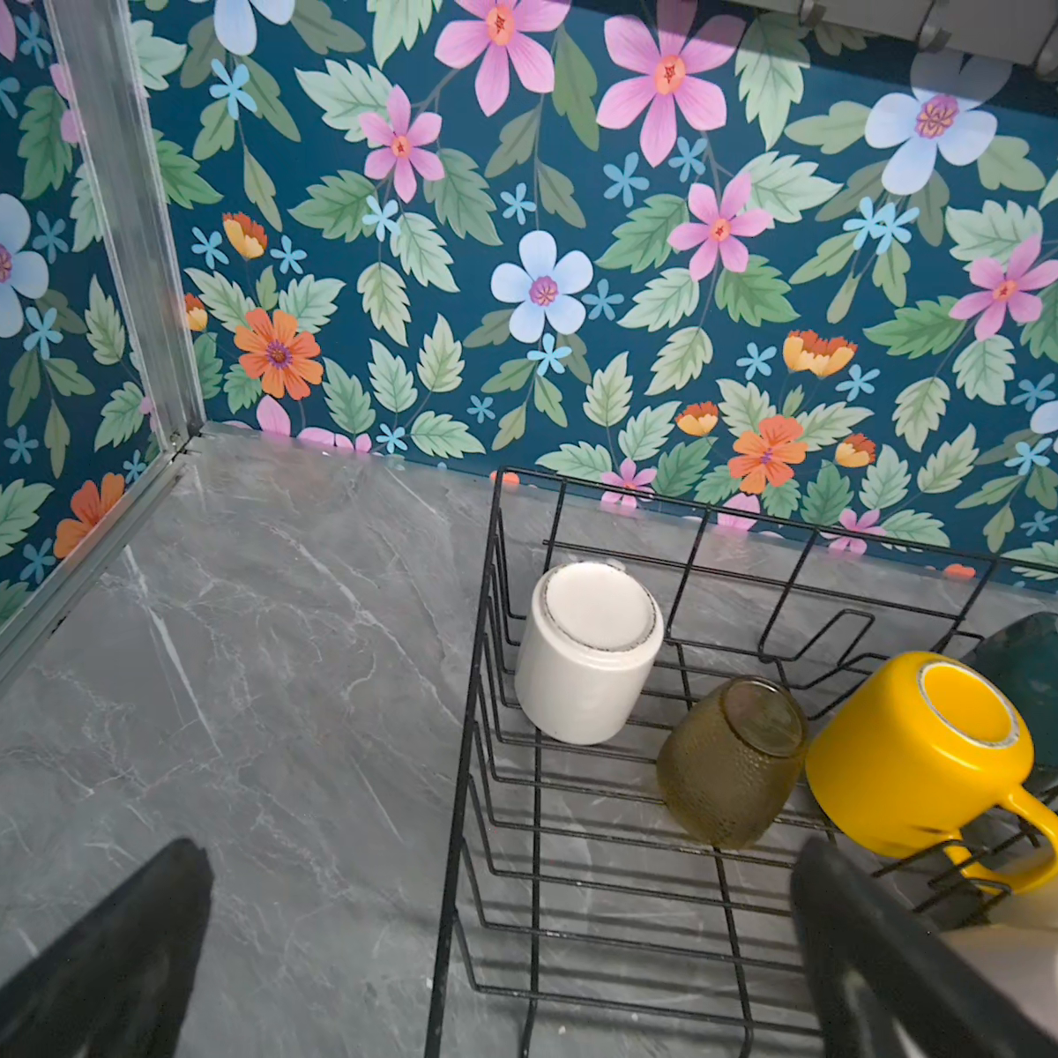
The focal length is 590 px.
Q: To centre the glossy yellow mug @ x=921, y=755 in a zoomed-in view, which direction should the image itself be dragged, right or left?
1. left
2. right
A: 1.
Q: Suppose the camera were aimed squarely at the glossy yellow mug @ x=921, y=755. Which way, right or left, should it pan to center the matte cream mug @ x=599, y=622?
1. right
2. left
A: 2.
